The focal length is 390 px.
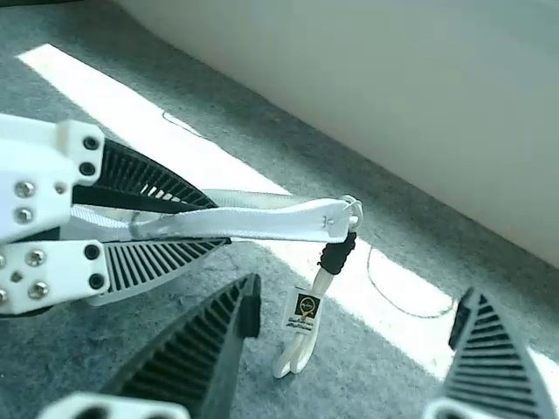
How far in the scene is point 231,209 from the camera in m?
0.191

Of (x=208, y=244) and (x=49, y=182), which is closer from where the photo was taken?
(x=49, y=182)

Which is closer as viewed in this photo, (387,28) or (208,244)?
(208,244)

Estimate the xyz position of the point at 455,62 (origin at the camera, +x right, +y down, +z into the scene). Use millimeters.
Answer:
(176, -157, 421)

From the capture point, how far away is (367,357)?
0.312 m

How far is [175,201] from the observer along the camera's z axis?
0.645ft

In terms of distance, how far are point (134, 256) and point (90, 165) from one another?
0.038 metres

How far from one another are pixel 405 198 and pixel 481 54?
0.173 m

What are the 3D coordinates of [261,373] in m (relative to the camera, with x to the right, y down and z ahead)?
(-0.020, 0.116, 0.280)

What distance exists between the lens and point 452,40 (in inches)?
16.18

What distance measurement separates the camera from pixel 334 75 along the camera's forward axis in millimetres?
498

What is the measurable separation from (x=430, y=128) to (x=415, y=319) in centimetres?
23.5

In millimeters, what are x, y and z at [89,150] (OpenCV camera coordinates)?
(-76, -22, 149)

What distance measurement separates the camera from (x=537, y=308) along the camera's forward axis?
40.4cm

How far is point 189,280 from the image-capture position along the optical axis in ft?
1.042

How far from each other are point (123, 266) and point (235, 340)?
0.067m

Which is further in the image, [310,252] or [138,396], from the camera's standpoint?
[310,252]

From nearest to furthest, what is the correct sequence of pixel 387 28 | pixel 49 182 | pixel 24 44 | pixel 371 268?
pixel 49 182 → pixel 371 268 → pixel 387 28 → pixel 24 44

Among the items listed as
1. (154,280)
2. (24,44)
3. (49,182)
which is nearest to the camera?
(49,182)

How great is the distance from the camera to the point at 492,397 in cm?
7.8

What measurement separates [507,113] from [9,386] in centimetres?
48.8

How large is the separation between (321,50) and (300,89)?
61mm

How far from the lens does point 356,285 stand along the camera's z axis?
1.184 ft
